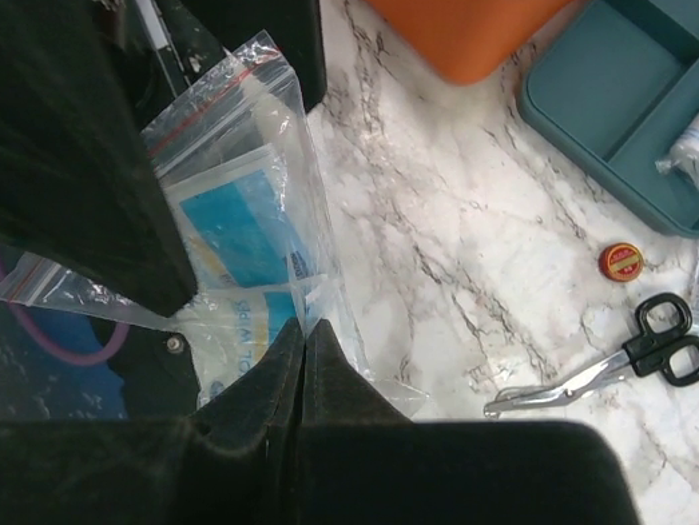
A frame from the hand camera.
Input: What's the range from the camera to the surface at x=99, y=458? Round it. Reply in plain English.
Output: From the lens, the surface at x=99, y=458 is about 3 centimetres away.
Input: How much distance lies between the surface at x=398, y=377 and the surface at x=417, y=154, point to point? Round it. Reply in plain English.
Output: The vector from the surface at x=398, y=377 to the surface at x=417, y=154 has a length of 15 centimetres.
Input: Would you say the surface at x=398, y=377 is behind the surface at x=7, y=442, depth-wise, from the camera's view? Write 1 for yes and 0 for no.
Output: 1
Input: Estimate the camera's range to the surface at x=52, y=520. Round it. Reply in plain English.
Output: The camera sees the surface at x=52, y=520 at a depth of 3 centimetres.
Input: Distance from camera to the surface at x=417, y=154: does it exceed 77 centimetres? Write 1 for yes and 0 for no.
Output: 0
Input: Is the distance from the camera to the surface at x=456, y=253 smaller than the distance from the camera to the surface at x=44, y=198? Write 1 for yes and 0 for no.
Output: 0
